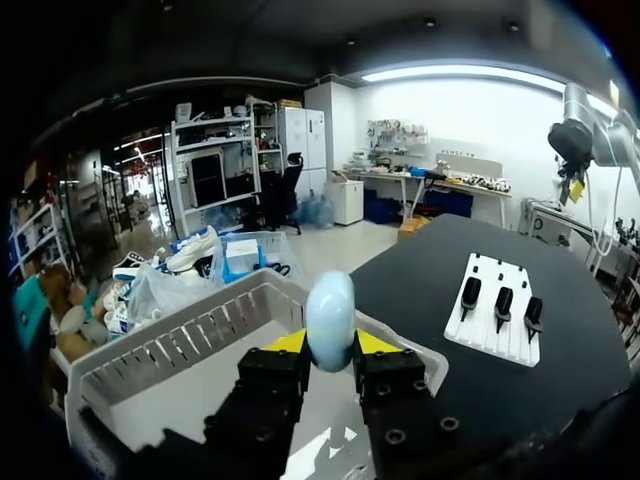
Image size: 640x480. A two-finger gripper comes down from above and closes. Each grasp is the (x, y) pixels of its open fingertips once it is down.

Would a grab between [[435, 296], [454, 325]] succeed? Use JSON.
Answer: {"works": false, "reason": "misses"}

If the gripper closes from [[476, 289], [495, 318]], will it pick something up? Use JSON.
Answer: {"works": false, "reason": "slips"}

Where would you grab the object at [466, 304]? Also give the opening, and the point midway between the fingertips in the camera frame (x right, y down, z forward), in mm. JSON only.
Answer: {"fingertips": [[453, 299], [481, 308]], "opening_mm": 49, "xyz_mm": [201, 79, 268]}

